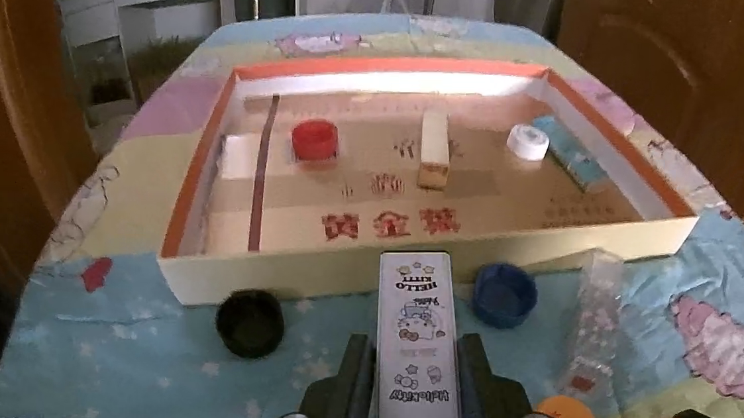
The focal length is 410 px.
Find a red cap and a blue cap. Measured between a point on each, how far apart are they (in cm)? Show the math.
Red cap: at (315, 140), depth ≈ 24.6 cm
Blue cap: at (504, 295), depth ≈ 18.8 cm
Difference across the image ≈ 13.8 cm
Depth difference = 24.6 − 18.8 = 5.8 cm
Distance = √(difference across the image² + depth difference²) = √(13.8² + 5.8²) = 15.0 cm
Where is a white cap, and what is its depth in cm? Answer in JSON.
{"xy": [527, 143], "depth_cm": 27.6}
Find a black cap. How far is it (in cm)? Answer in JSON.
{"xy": [249, 321], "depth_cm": 16.3}
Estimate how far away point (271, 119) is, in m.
0.291
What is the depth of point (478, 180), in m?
0.259
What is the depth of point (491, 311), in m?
0.179
